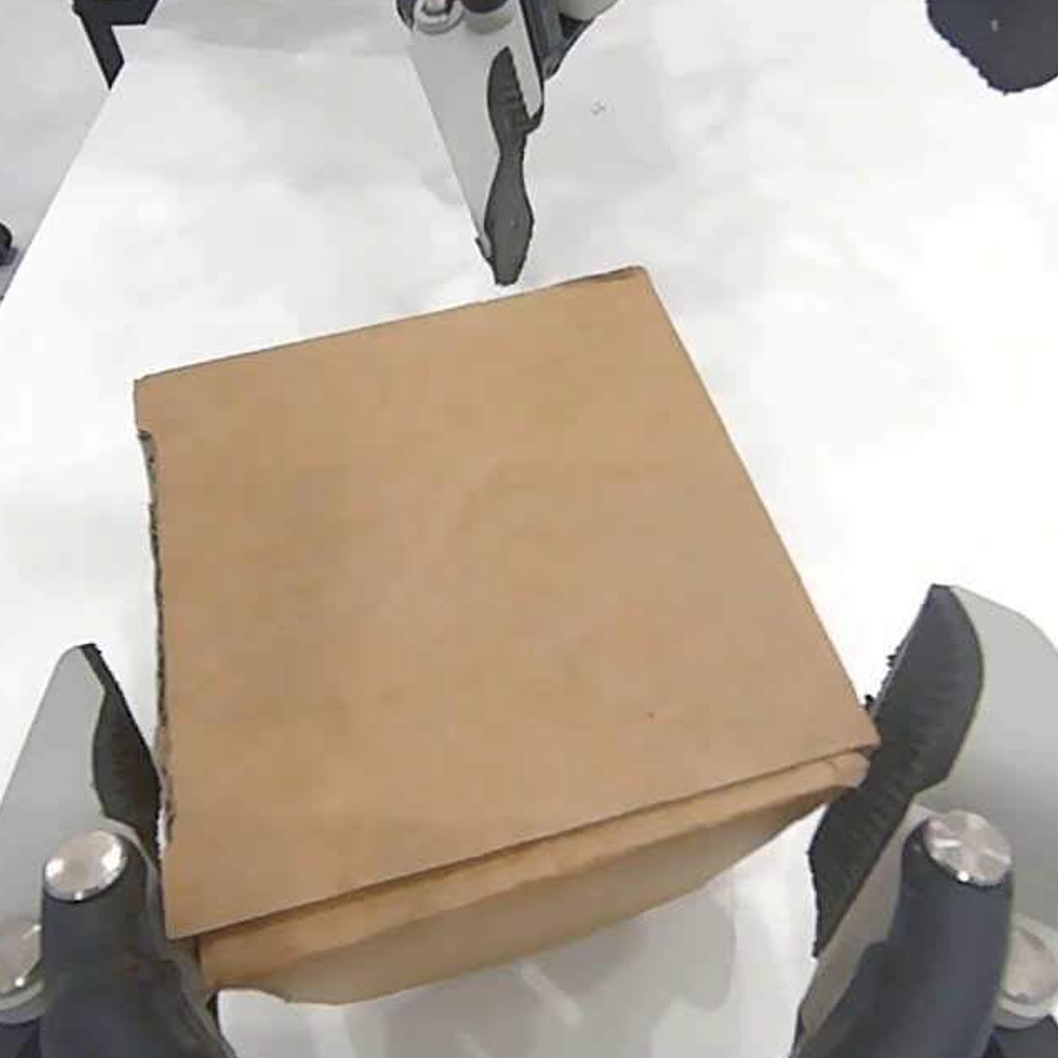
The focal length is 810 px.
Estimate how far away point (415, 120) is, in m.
0.284
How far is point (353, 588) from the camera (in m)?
0.103
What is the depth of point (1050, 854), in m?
0.078
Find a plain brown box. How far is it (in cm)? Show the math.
Location: (493, 652)
Opposite edges: (159, 708), (793, 568)
Apparent size = sqrt((793 - 159)**2 + (708 - 568)**2) = 649 px
Real size ~ 7.9 cm
Depth = focal length * real size / apparent size = 810 * 7.9 / 649 = 9.9 cm
